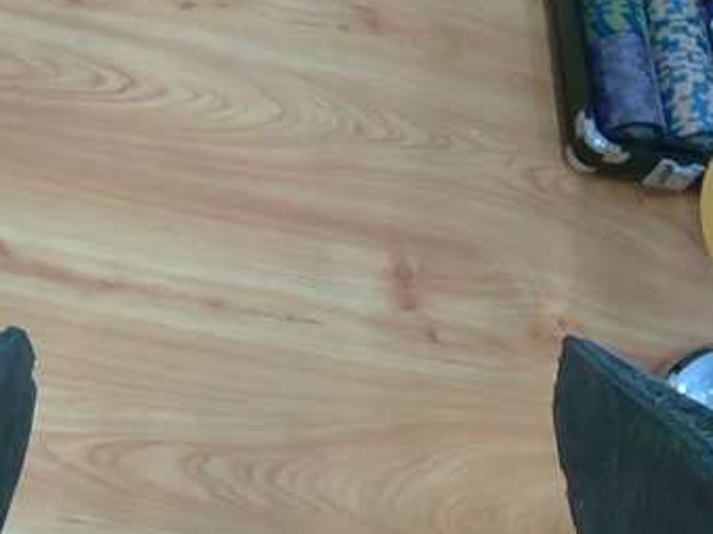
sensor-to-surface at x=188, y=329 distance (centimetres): 45
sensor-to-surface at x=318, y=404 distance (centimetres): 45
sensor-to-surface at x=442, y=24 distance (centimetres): 59
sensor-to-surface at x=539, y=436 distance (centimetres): 48
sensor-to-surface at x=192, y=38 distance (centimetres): 52
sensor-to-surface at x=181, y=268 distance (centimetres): 46
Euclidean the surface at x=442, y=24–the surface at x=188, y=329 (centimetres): 27
